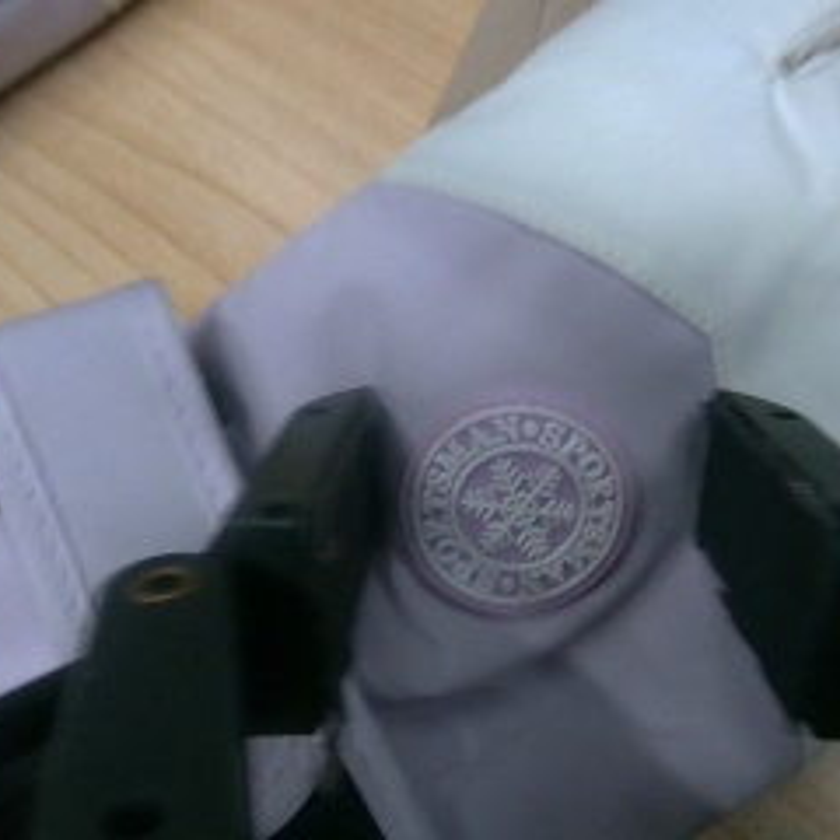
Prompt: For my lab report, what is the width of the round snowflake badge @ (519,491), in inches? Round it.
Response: approx. 1 inch

